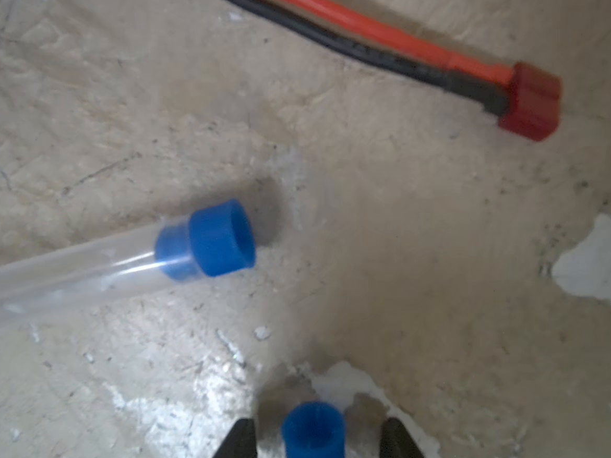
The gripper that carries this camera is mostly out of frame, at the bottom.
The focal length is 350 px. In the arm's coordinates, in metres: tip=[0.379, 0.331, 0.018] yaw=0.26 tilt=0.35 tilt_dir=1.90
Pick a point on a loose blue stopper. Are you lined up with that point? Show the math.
Loose blue stopper: at (313, 452)
Where the gripper would land: (317, 441)
Error right in the image ~ -0.001 m
Error up in the image ~ 0.004 m
Image right, in the arm's axes = (cos(yaw), sin(yaw)) = (cos(0.26), sin(0.26)) = (0.966, 0.257)
Image up, in the arm's axes = (-sin(yaw), cos(yaw)) = (-0.257, 0.966)
Move = error right * image right + error up * image up = -0.001 * (0.966, 0.257) + 0.004 * (-0.257, 0.966) = (-0.002, 0.004) m
New position = tip + move = (0.379, 0.331) + (-0.002, 0.004) = (0.377, 0.335) m
Length of the move = sqrt((-0.002)**2 + 0.004**2) = 0.004 m
Lined up (within 0.02 m)? 0.004 < 0.02, so yes
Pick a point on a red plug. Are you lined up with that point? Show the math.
Red plug: at (529, 102)
Where the gripper would land: (317, 441)
Error right in the image ~ 0.045 m
Error up in the image ~ 0.080 m
Image right, in the arm's axes = (cos(yaw), sin(yaw)) = (cos(0.26), sin(0.26)) = (0.966, 0.257)
Image up, in the arm's axes = (-sin(yaw), cos(yaw)) = (-0.257, 0.966)
Move = error right * image right + error up * image up = 0.045 * (0.966, 0.257) + 0.080 * (-0.257, 0.966) = (0.023, 0.089) m
New position = tip + move = (0.379, 0.331) + (0.023, 0.089) = (0.402, 0.420) m
Length of the move = sqrt(0.023**2 + 0.089**2) = 0.092 m
Lined up (within 0.02 m)? 0.092 >= 0.02, so no
